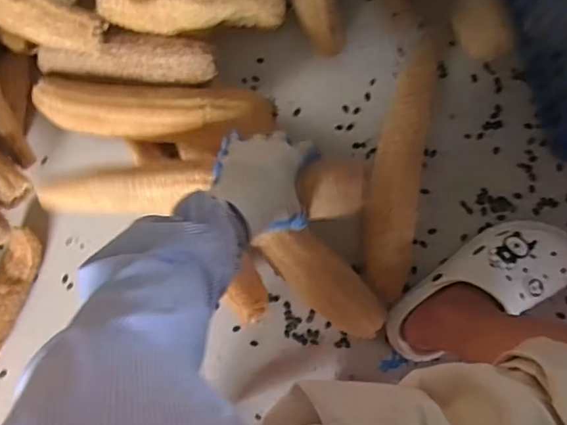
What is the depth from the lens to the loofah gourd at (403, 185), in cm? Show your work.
Opposite edges: (420, 40), (386, 303)
Actual span across the view: about 36.7 cm
Span in the image = sqrt((420 - 386)^2 + (303 - 40)^2) = 265 px
Focal length: about 520 px
Depth = focal length * actual span / span in the image = 520 * 36.7 / 265 = 72.0 cm
